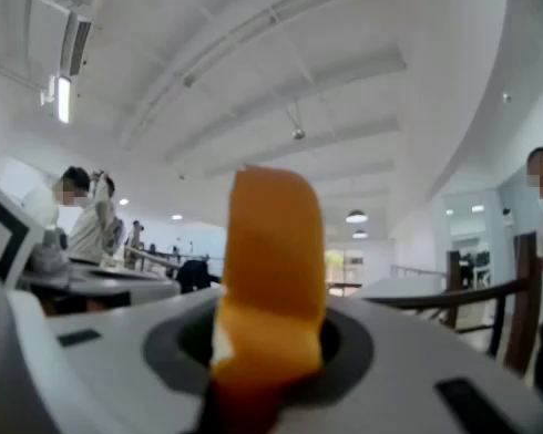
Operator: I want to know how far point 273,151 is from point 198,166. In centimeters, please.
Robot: 235.8 cm.
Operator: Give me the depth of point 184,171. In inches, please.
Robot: 182.3 in.
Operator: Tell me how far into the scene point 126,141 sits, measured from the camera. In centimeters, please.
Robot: 280.8 cm.
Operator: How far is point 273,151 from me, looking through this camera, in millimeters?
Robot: 3936 mm.
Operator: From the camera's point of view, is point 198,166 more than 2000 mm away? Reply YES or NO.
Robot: YES.
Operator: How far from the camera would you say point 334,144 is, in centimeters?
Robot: 334.6 cm.
